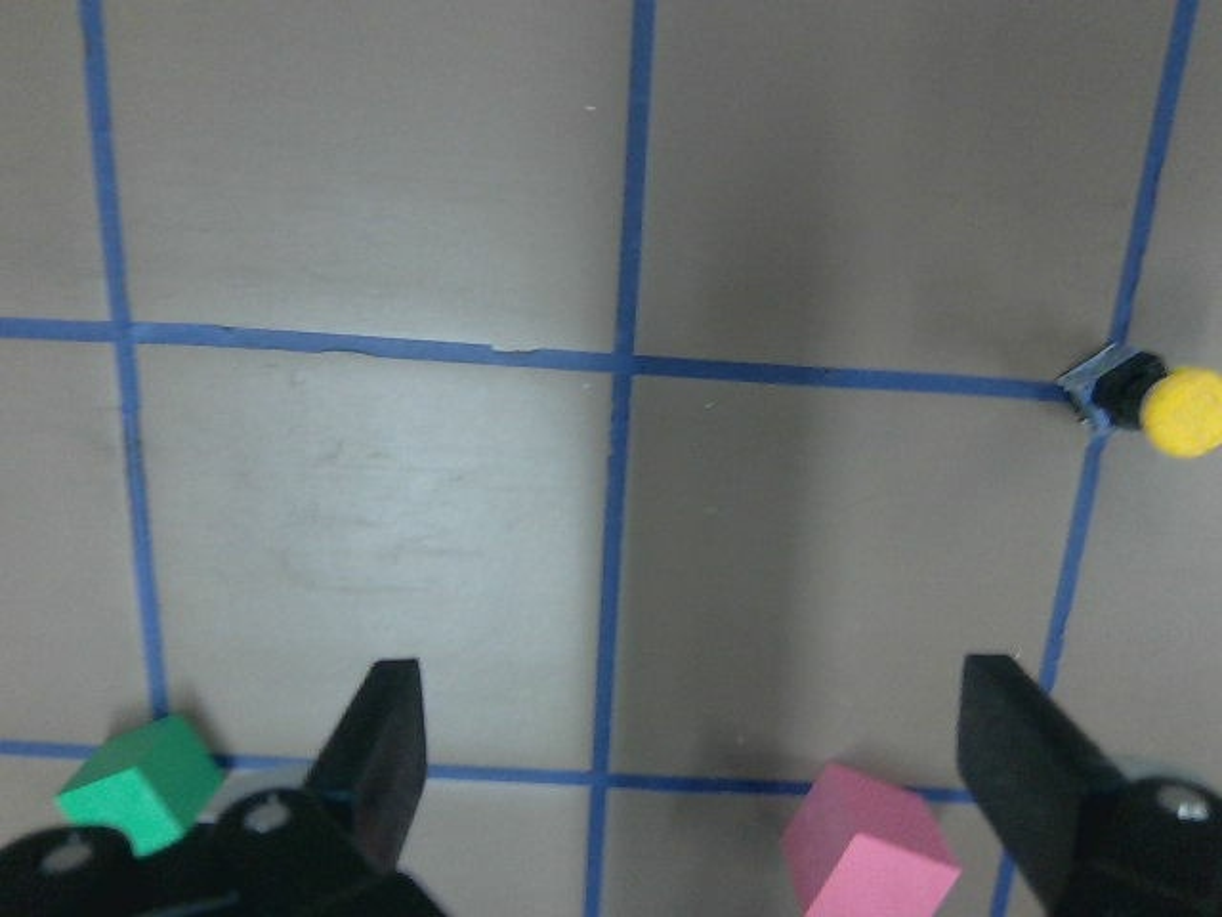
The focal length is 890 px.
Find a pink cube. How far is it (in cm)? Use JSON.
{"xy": [867, 854], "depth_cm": 44.6}
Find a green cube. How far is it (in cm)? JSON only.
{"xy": [146, 784], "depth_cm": 44.1}
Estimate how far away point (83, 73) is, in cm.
39.4
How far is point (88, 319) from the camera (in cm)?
42.5
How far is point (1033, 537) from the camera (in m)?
0.462
